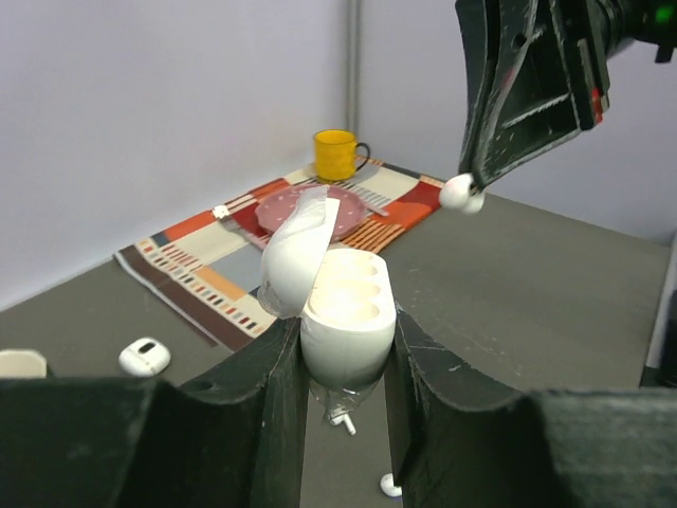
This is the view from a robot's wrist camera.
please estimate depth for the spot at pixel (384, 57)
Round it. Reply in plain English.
The camera is 93 cm from the spot at pixel (384, 57).
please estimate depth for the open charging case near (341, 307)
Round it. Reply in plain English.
The camera is 10 cm from the open charging case near (341, 307).
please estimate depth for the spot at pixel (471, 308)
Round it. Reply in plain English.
The camera is 57 cm from the spot at pixel (471, 308).
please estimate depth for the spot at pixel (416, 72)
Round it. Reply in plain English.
The camera is 90 cm from the spot at pixel (416, 72).
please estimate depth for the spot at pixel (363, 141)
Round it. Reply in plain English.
The camera is 108 cm from the spot at pixel (363, 141).
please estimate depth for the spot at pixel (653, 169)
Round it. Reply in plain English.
The camera is 71 cm from the spot at pixel (653, 169).
